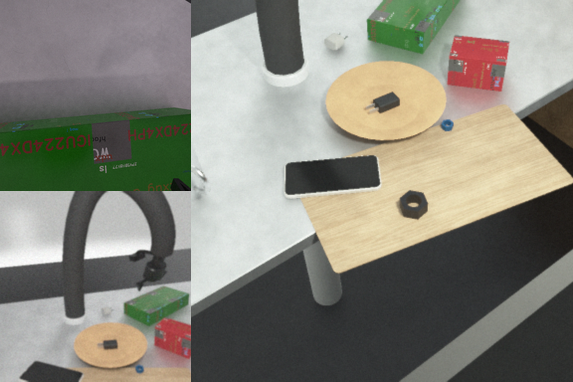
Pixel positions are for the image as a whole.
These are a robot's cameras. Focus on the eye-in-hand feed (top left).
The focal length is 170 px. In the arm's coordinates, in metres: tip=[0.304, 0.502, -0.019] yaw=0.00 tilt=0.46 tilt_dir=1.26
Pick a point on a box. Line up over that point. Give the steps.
Box: at (91, 152)
Where the gripper would land: (75, 155)
Offset right in the image ≈ 0.013 m
Offset up in the image ≈ 0.001 m
Image right, in the arm's axes = (cos(yaw), sin(yaw)) = (cos(0.00), sin(0.00)) = (1.000, 0.000)
Image up, in the arm's axes = (-sin(yaw), cos(yaw)) = (0.000, 1.000)
Move = offset right * image right + offset up * image up = 0.013 * (1.000, 0.000) + 0.001 * (0.000, 1.000) = (0.013, 0.001) m
Target = tip + move = (0.304, 0.502) + (0.013, 0.001) = (0.317, 0.503) m
Length of the move = sqrt(0.013^2 + 0.001^2) = 0.013 m
Lined up to begin with (within 0.02 m)? 0.013 < 0.02, so yes
